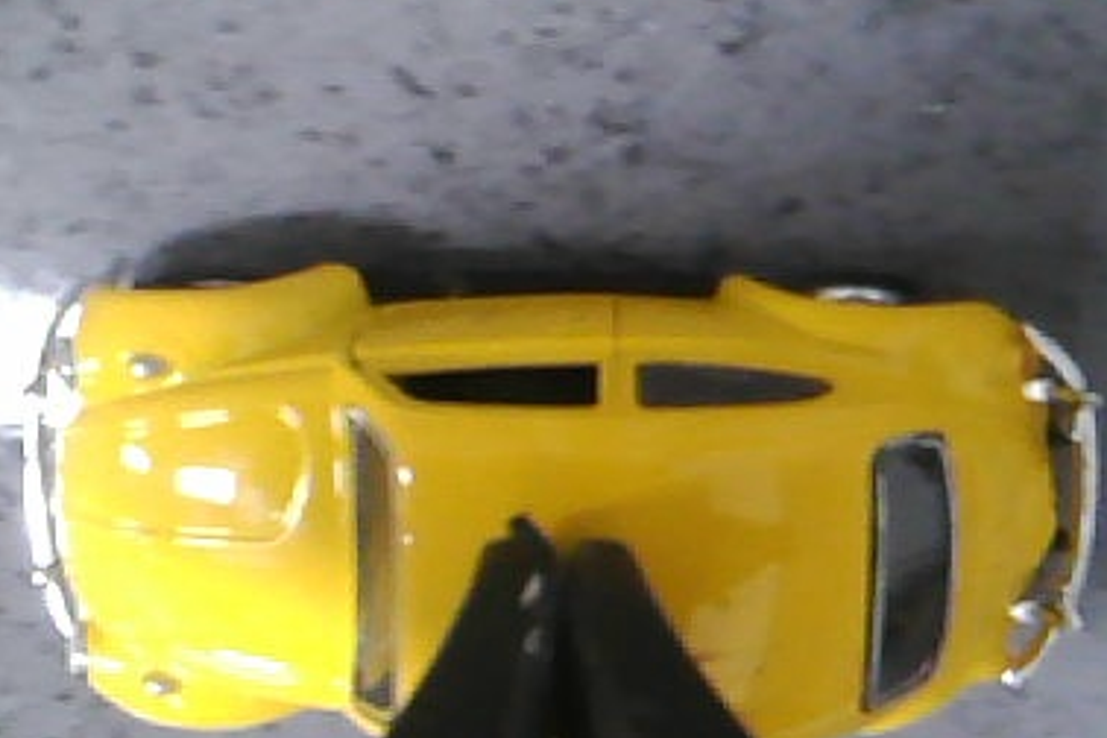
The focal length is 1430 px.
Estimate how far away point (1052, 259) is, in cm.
16.1
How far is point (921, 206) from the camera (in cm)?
16.0
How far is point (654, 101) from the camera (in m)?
0.159
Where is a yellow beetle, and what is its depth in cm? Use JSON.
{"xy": [844, 478], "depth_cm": 13.0}
